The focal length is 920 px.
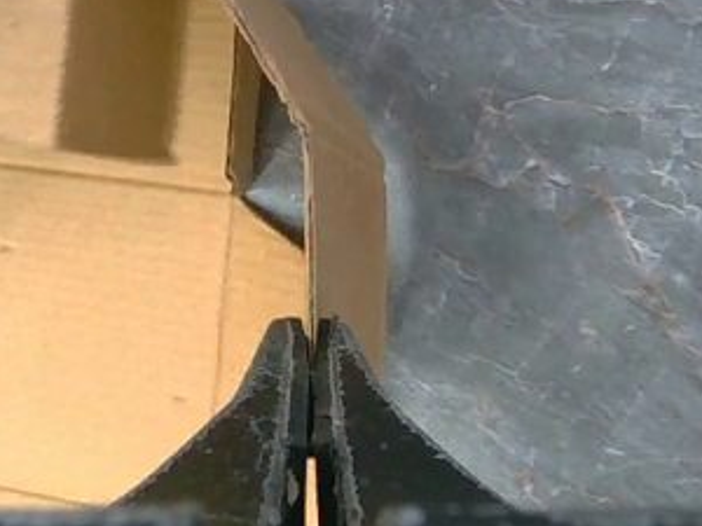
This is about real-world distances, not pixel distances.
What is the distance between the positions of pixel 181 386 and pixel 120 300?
0.028 metres

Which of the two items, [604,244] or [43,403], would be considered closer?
[604,244]

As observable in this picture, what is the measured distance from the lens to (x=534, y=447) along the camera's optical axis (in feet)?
0.749

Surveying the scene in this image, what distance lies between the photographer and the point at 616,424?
224 mm

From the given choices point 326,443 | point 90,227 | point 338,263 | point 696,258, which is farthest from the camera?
point 90,227

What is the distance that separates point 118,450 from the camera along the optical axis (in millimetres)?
243

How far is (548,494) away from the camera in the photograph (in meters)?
0.229

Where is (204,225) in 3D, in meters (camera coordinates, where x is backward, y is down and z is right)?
(-0.231, -0.010, -0.037)

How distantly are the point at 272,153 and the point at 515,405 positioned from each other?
0.087m

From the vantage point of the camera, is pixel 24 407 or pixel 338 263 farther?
pixel 24 407

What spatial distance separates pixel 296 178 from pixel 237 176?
1.5cm

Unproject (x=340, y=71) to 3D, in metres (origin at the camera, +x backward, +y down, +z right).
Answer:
(-0.225, -0.047, -0.003)

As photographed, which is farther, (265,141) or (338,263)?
(265,141)

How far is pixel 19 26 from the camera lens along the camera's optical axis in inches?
5.46

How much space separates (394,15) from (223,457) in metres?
0.154

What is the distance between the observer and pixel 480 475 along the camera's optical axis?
23.2 cm

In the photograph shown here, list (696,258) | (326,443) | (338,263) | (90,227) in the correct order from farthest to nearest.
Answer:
(90,227) → (696,258) → (338,263) → (326,443)

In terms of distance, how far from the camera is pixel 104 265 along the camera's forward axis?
0.237m

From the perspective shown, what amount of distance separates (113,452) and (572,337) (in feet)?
0.402

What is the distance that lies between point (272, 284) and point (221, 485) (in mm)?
148

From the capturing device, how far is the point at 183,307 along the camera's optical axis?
235mm

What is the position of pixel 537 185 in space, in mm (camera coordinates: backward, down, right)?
(-220, -19, 44)

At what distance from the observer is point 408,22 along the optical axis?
22.1 centimetres
